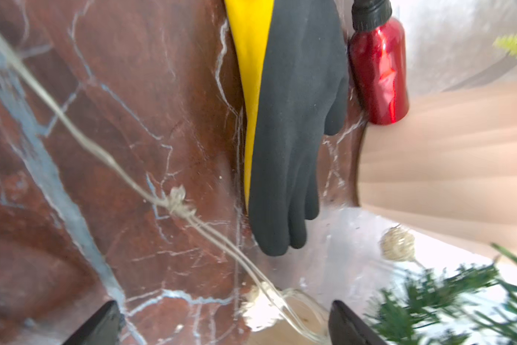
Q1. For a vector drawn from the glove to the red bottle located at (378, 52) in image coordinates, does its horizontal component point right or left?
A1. right

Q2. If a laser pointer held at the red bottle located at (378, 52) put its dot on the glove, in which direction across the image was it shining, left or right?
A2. left

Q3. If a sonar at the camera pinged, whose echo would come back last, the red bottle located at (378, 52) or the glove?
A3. the red bottle

